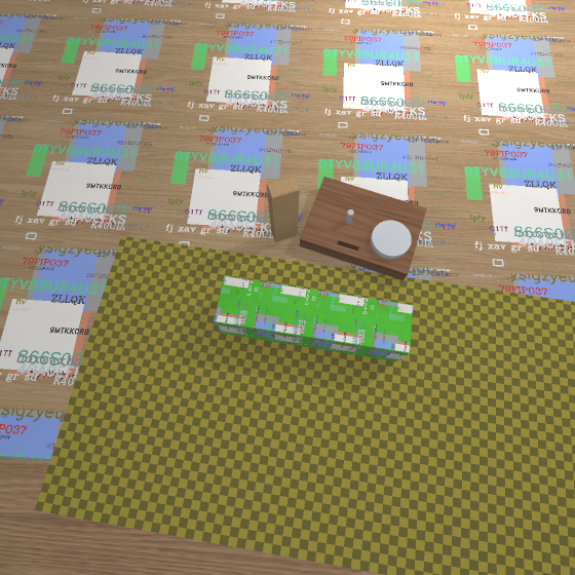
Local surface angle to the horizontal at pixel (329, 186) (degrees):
0 deg
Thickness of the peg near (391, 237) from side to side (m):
0.05 meters
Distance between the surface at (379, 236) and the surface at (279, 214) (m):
0.12 meters
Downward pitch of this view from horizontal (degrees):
71 deg
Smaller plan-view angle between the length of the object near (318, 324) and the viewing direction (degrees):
80 deg
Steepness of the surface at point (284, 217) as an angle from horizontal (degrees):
90 deg
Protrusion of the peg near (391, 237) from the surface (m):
0.01 meters
